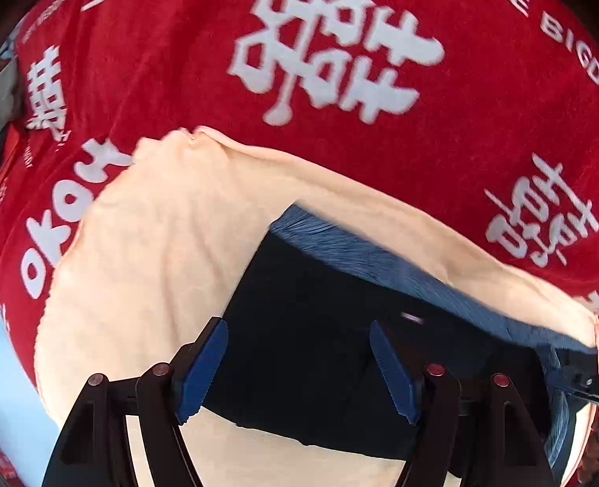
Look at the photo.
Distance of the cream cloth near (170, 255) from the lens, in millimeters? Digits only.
220
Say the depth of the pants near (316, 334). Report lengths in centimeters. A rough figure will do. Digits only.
19
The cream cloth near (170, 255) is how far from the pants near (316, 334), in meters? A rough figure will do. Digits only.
0.16
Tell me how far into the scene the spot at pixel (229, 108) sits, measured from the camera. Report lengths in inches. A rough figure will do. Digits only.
9
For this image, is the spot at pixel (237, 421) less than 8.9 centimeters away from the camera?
No
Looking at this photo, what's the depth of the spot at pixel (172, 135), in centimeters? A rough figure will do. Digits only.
26
